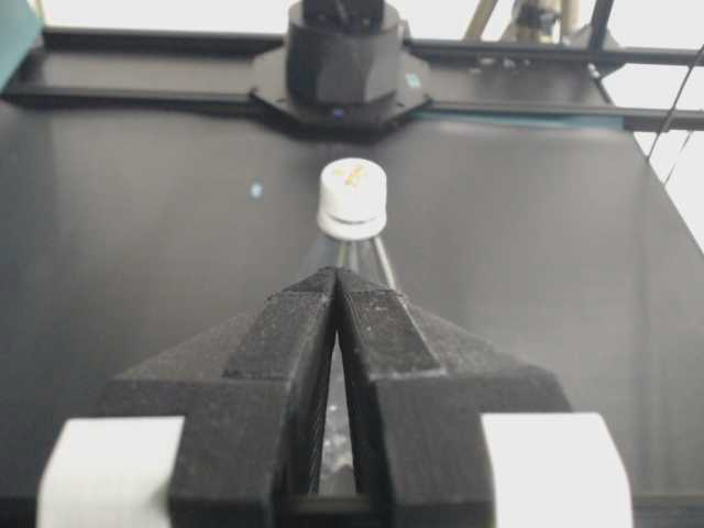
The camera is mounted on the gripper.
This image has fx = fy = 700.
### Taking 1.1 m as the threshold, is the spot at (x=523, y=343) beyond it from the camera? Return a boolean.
False

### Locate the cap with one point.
(x=352, y=198)

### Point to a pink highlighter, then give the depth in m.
I don't see the pink highlighter anywhere in the frame.

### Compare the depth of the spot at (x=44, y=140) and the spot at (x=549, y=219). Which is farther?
The spot at (x=44, y=140).

